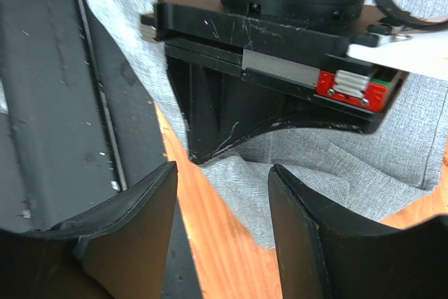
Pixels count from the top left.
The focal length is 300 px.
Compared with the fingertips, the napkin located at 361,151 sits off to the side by 11 cm right.
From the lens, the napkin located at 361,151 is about 23 cm away.
